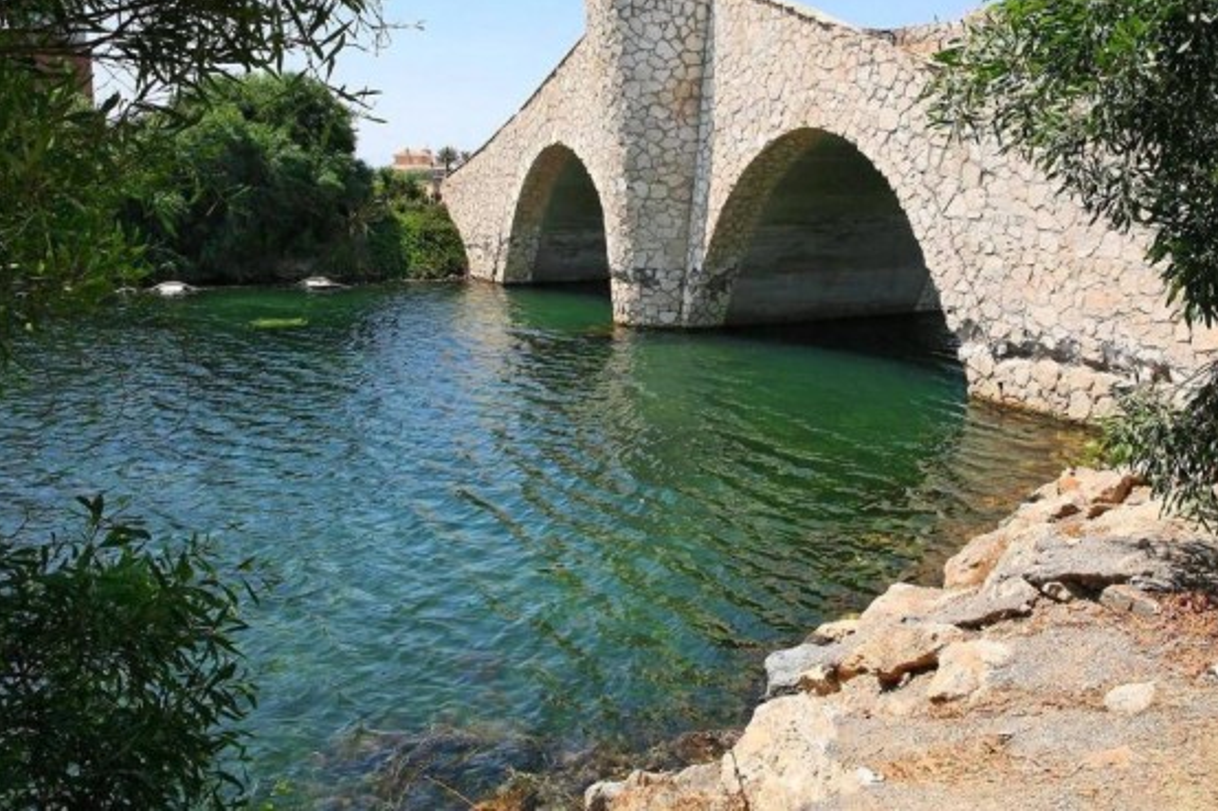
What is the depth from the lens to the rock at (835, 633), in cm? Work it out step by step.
Edge pixels: (805, 639), (858, 626)
Real span across the view ≈ 34.8 cm
Span in the image = √((858 - 805)² + (639 - 626)²) = 55 px
Focal length ≈ 1140 px
Depth = focal length · real span / span in the image = 1140 · 34.8 / 55 = 721.3 cm
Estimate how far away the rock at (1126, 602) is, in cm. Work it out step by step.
Edge pixels: (1099, 595), (1160, 605)
Real span across the view ≈ 32.7 cm
Span in the image = √((1160 - 1099)² + (605 - 595)²) = 62 px
Depth = focal length · real span / span in the image = 1140 · 32.7 / 62 = 601.3 cm
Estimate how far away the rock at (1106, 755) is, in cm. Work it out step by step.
Edge pixels: (1083, 761), (1135, 755)
Real span across the view ≈ 20.2 cm
Span in the image = √((1135 - 1083)² + (761 - 755)²) = 52 px
Depth = focal length · real span / span in the image = 1140 · 20.2 / 52 = 442.8 cm
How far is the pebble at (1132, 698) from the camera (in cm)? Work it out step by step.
Edge pixels: (1102, 700), (1155, 697)
Real span across the view ≈ 22.5 cm
Span in the image = √((1155 - 1102)² + (700 - 697)²) = 53 px
Depth = focal length · real span / span in the image = 1140 · 22.5 / 53 = 484.0 cm
